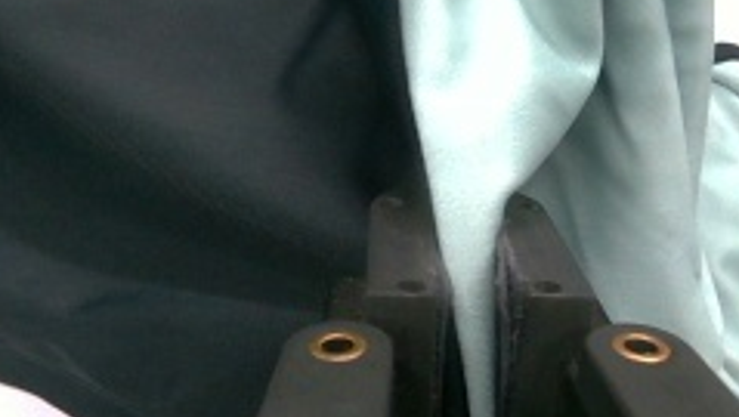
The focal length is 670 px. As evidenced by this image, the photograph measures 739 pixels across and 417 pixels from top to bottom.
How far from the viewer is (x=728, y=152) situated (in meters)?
0.161

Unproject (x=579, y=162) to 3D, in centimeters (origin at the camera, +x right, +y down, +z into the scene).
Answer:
(3.6, -0.8, 11.3)

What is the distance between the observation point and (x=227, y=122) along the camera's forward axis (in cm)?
17.6

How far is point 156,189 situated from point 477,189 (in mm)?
99

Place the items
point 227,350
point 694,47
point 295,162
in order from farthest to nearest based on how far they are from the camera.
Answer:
point 295,162 > point 227,350 > point 694,47

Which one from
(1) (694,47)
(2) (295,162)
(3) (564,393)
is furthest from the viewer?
(2) (295,162)

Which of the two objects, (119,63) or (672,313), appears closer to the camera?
(672,313)

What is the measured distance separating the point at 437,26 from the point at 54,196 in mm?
113

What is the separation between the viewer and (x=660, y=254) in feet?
0.357

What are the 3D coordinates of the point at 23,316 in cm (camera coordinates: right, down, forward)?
(-7.3, 2.3, 14.4)

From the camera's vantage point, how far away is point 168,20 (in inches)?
7.86

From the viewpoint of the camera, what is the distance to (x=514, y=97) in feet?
0.309

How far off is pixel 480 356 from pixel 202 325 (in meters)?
0.079

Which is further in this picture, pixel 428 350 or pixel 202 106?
pixel 202 106

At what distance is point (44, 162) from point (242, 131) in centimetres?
4.9

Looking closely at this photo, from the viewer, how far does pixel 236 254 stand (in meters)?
0.156

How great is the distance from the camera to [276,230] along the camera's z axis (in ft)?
0.511

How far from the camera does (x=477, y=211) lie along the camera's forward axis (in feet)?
0.296

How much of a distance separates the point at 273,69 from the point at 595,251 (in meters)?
0.112

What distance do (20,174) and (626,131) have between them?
142mm

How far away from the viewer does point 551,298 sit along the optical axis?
7.4cm

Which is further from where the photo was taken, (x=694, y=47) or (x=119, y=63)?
(x=119, y=63)

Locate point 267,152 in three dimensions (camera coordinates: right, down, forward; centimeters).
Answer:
(-2.5, -1.4, 17.1)
